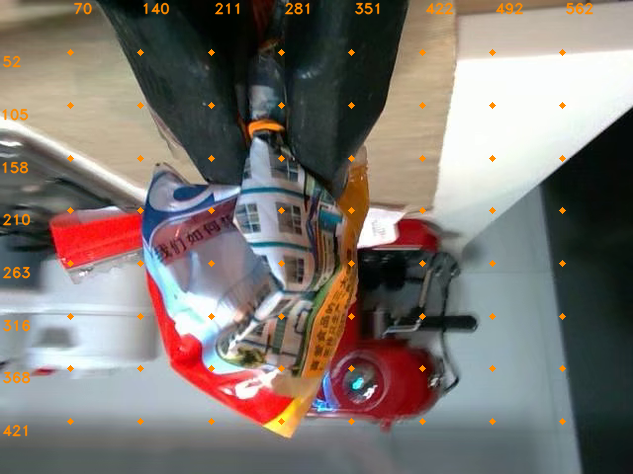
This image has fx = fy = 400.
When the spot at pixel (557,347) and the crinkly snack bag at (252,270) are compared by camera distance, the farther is the spot at pixel (557,347).
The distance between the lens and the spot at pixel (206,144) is 66 millimeters.
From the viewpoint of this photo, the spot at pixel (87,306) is 594 millimeters away.
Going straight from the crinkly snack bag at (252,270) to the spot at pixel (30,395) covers 1017 millimeters.
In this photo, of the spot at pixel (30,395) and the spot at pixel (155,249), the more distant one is the spot at pixel (30,395).
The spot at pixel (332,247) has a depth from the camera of 74 millimeters.
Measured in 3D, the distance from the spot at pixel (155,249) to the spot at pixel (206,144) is 21 millimeters.
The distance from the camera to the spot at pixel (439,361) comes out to 570 millimeters.
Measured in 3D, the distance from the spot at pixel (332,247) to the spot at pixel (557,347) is 833 millimeters.
